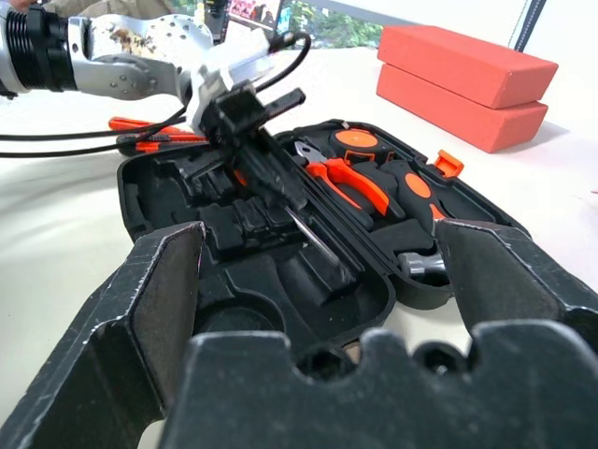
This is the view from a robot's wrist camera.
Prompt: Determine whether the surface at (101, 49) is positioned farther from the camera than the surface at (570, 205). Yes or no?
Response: No.

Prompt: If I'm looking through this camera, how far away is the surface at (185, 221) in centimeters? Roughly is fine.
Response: Roughly 30 cm.

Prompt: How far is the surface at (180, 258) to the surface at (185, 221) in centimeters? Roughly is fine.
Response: Roughly 22 cm.

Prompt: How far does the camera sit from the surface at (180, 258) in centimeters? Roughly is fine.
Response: Roughly 8 cm.

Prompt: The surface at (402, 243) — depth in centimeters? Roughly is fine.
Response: Roughly 29 cm.

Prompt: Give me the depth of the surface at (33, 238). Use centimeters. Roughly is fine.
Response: Roughly 28 cm.

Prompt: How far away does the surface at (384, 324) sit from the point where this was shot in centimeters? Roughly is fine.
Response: Roughly 25 cm.

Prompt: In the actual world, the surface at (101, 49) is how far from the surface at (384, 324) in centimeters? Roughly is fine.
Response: Roughly 29 cm.

